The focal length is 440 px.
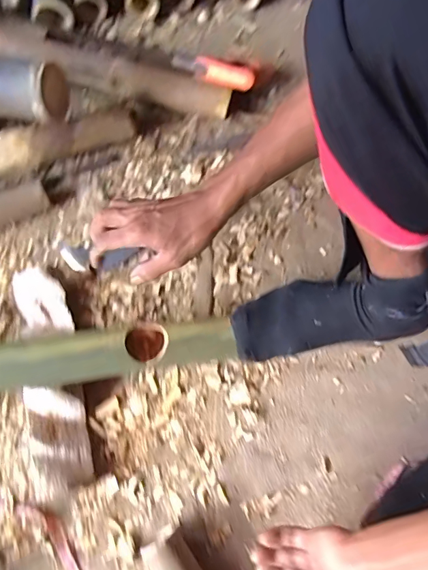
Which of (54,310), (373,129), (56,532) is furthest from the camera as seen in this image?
(54,310)

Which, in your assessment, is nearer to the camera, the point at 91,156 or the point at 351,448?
the point at 351,448

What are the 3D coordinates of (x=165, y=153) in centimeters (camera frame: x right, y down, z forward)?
(-7.9, -21.5, 72.2)

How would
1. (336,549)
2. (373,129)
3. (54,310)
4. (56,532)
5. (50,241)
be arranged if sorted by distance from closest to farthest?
(373,129), (336,549), (56,532), (54,310), (50,241)

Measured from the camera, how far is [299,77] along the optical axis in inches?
30.39

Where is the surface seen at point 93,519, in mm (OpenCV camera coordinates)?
(-150, 290, 528)

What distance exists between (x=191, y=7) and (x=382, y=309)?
0.668 m

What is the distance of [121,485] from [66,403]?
123 mm

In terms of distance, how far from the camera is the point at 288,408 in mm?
581

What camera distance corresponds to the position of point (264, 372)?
0.596 m

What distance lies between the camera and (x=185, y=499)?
0.534 metres

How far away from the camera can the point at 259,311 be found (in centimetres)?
54.0

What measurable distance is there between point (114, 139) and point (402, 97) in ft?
1.902

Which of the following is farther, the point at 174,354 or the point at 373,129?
the point at 174,354

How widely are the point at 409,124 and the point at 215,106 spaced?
53.5 centimetres

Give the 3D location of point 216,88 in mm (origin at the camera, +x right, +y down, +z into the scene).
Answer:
(3, -313, 713)

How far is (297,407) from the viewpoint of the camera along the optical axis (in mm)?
581

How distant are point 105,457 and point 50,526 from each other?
10.1 cm

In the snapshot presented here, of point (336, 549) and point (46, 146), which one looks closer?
point (336, 549)

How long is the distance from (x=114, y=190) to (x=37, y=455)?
16.01 inches

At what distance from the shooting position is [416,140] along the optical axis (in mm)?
235

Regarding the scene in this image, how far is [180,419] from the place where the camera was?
57.3cm

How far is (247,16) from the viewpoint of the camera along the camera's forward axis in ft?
2.684
